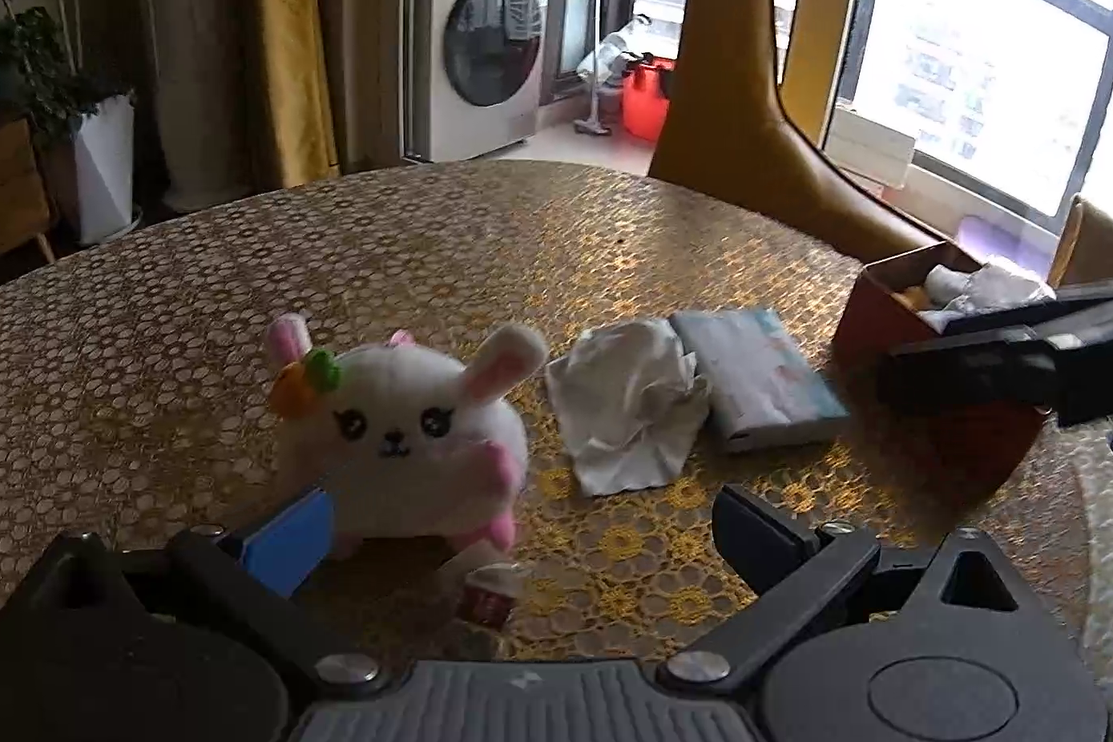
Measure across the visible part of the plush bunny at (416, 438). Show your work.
Real size ≈ 10.4 cm
Endpoints: (279, 433), (527, 443)
Size in pixels = √((527 - 279)² + (443 - 433)²) = 248 px
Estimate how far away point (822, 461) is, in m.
0.327
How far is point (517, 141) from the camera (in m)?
2.232
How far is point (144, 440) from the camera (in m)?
0.302
